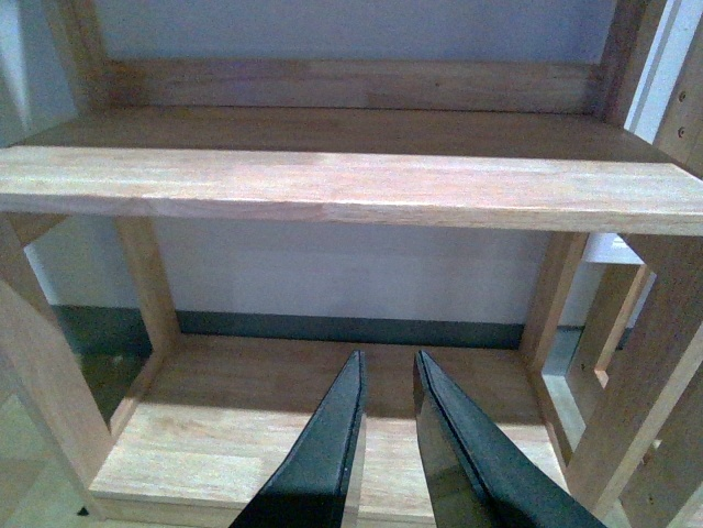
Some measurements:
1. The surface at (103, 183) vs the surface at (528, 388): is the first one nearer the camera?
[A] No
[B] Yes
[B]
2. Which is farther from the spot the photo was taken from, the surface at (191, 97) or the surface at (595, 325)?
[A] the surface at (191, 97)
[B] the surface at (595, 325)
[B]
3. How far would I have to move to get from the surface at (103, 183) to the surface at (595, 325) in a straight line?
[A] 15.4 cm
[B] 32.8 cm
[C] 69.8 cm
[C]
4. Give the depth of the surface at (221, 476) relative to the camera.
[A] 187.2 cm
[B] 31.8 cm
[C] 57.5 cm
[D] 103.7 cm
[C]
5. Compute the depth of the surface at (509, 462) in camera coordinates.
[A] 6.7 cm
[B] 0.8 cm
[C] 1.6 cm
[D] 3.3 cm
[A]
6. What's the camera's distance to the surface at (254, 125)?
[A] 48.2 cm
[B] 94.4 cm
[A]
